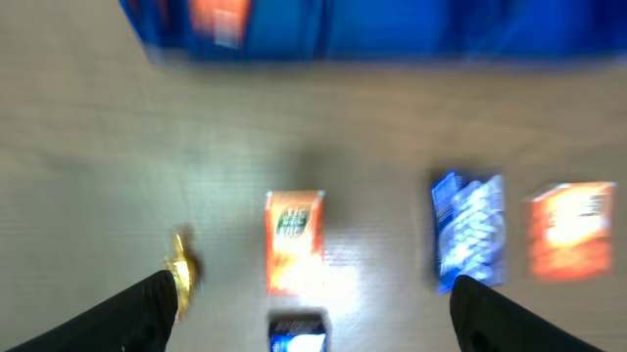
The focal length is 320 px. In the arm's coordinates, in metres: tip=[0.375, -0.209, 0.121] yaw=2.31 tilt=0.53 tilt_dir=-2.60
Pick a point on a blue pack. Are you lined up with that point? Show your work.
Blue pack: pixel (466, 198)
Spot straight below the gripper: (290, 238)
Error right in the picture ≈ 0.121 m
Error up in the picture ≈ 0.030 m
Picture right, in the arm's axes = (cos(yaw), sin(yaw)) = (cos(2.31), sin(2.31)) = (-0.674, 0.739)
Picture up, in the arm's axes = (-sin(yaw), cos(yaw)) = (-0.739, -0.674)
Move = error right · picture right + error up · picture up = 0.121 · (-0.674, 0.739) + 0.030 · (-0.739, -0.674) = (-0.104, 0.069) m
New position = tip + move = (0.375, -0.209) + (-0.104, 0.069) = (0.271, -0.140) m
Length of the move = √((-0.104)² + 0.069²) = 0.125 m
Lined up (within 0.02 m)? 0.125 ≥ 0.02, so no
